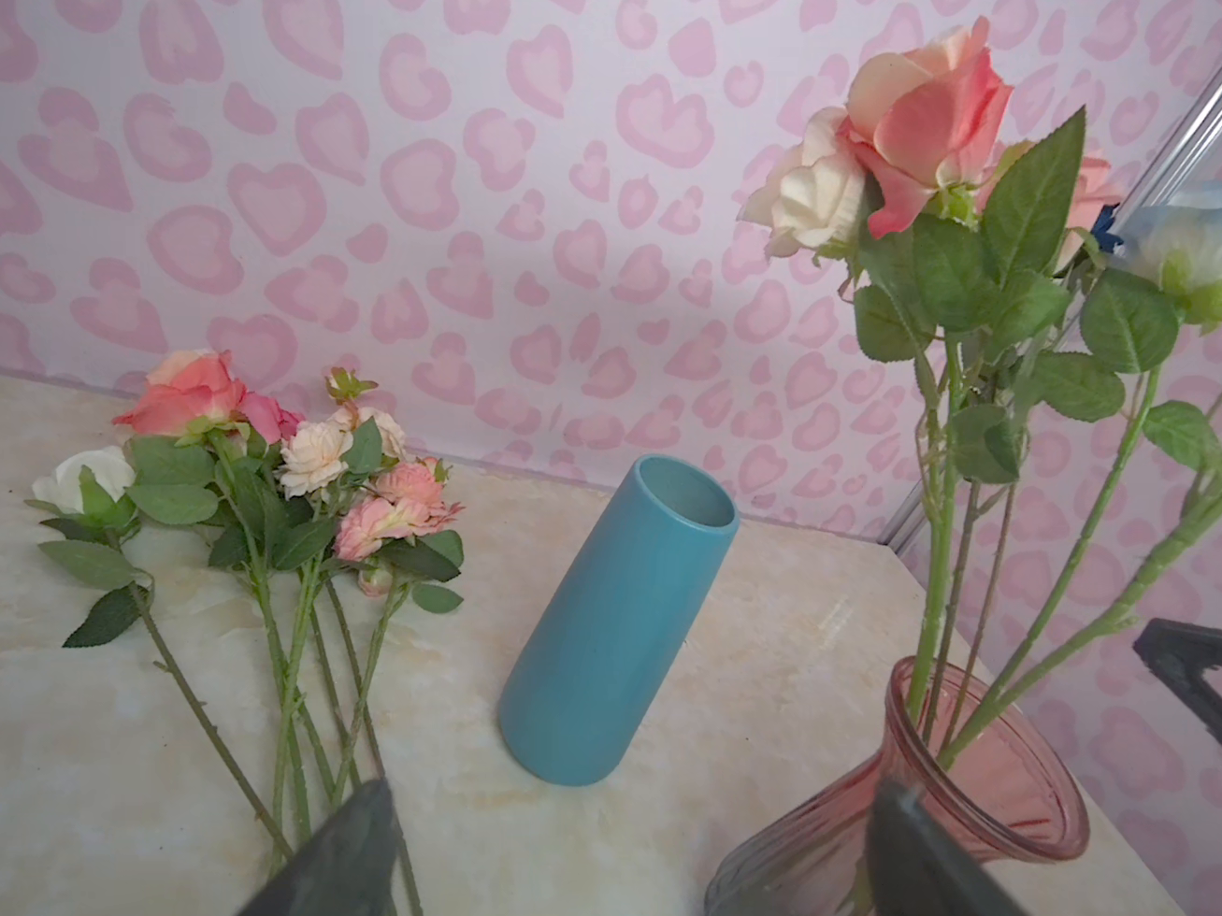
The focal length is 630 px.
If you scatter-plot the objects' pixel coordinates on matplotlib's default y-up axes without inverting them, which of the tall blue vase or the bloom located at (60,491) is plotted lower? the bloom
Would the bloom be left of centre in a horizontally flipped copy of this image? no
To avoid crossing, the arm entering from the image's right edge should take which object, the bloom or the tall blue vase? the tall blue vase
